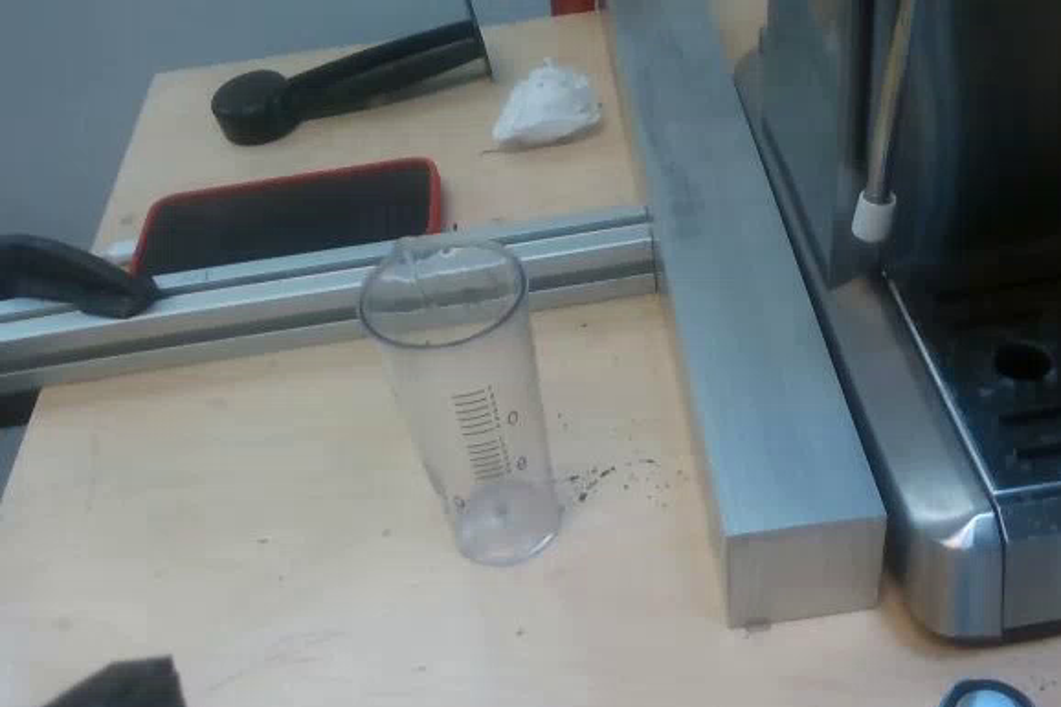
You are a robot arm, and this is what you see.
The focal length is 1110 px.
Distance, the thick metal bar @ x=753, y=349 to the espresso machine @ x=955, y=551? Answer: 0.106 meters
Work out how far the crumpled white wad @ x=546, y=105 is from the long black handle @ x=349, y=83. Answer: 0.120 meters
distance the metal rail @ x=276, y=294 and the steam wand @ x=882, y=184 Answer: 0.258 meters
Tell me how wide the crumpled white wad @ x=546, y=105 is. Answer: 0.053 meters
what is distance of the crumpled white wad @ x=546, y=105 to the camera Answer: 0.580 meters
